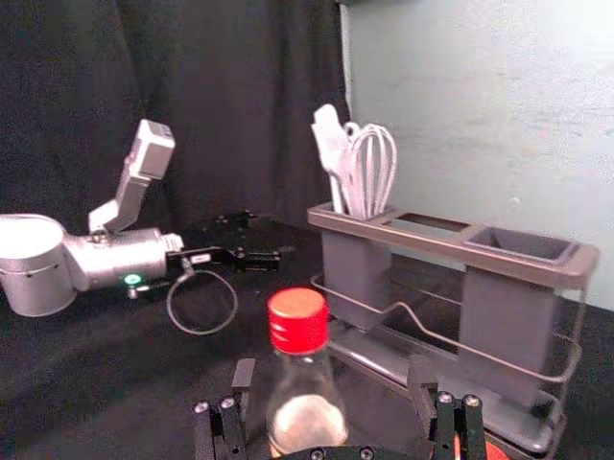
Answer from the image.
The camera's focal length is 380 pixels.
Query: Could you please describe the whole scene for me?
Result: A clear bottle with a red cap stands in front between the dark jaws of a gripper, on a black surface. To the right is a grey utensil rack with a whisk and other pale utensils in one of its compartments, and to the left is a silver robot arm. A black curtain and a pale wall form the background.
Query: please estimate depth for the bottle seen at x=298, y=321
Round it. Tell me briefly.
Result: 18 cm or so.
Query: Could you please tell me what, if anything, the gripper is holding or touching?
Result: Nothing clearly; a bottle is between its open jaws.
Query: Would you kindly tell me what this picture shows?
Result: It shows a robot workspace with a silver robot arm, a red-capped bottle and a grey rack holding kitchen utensils, set against a black curtain and a pale wall.
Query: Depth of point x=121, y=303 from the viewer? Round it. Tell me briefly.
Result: About 54 cm.
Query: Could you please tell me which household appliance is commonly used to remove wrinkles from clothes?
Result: An iron
